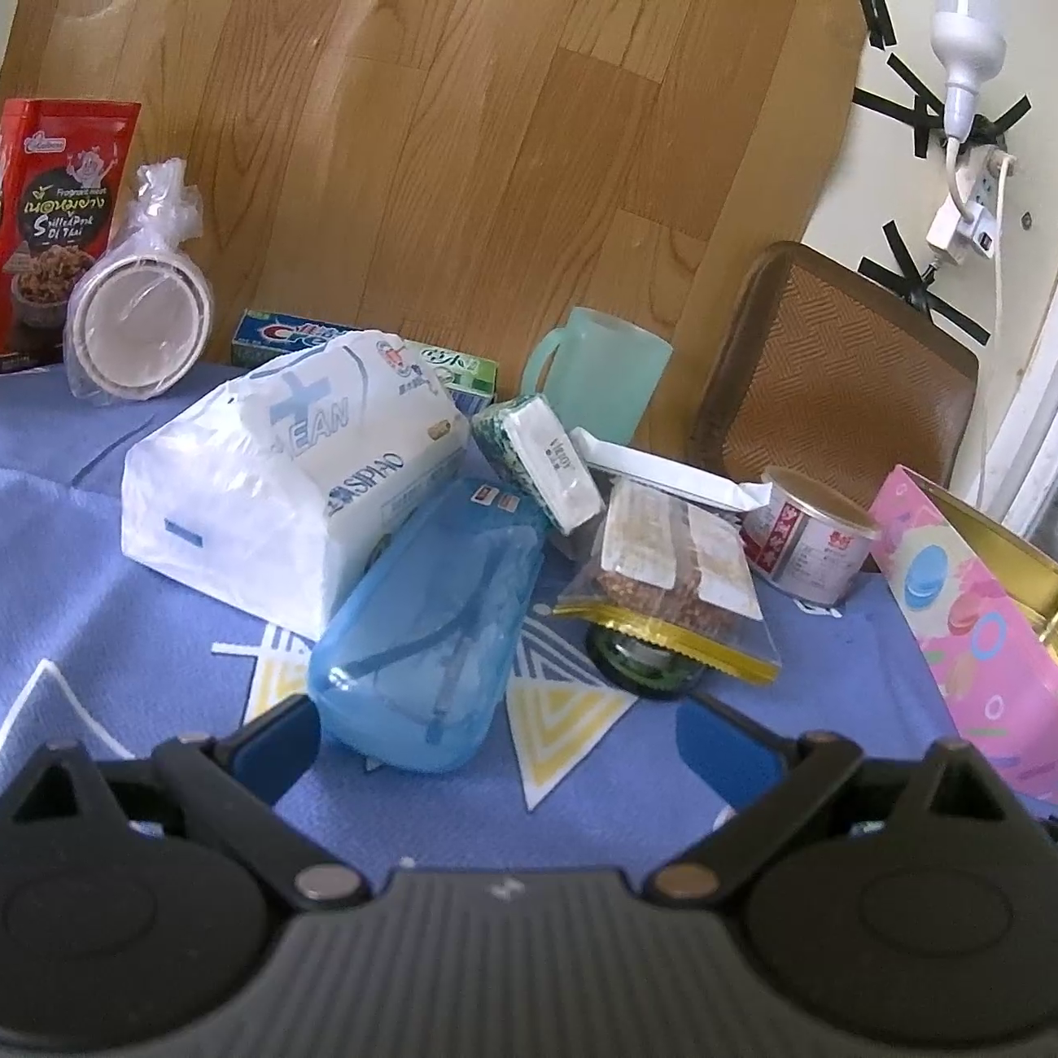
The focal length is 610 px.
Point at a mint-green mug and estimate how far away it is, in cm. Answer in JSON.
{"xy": [606, 369], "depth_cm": 39.7}
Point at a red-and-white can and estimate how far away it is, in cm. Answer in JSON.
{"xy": [810, 541], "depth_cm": 30.9}
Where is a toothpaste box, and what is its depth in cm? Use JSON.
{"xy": [263, 336], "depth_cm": 38.7}
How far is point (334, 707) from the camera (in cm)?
14.3
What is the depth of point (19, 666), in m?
0.127
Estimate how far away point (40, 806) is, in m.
0.064
